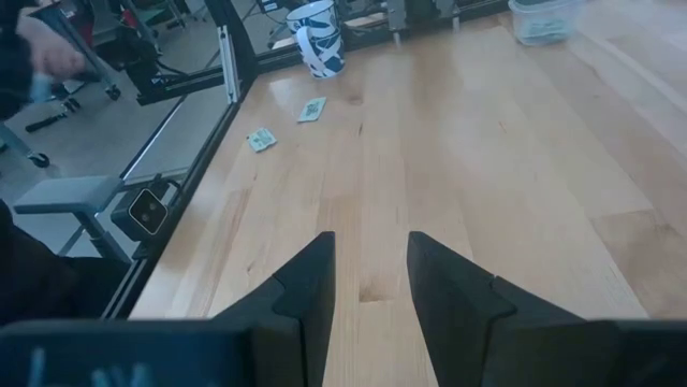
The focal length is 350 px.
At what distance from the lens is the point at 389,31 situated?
2.176ft

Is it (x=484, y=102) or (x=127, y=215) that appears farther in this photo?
(x=484, y=102)

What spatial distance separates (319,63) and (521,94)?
1.100ft

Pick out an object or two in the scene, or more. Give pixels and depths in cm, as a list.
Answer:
- white mug (319, 38): 57.3 cm

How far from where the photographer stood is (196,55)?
3390 mm

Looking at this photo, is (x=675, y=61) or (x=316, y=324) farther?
(x=675, y=61)

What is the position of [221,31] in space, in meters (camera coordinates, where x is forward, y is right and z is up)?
(0.671, -0.234, 0.314)

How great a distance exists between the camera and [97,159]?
270.6 cm

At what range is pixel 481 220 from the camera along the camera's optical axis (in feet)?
0.99

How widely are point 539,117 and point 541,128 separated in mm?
21

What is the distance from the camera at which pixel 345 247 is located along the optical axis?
1.062ft

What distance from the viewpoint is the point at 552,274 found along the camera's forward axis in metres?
0.25

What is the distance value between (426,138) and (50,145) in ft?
13.31

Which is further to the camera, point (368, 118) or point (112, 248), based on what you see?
point (368, 118)

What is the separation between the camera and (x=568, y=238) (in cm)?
26.6

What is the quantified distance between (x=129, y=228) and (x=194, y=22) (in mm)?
5366

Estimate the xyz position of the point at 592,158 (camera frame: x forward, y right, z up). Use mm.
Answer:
(316, 231, 32)

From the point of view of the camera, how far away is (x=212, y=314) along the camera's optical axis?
1.019 feet
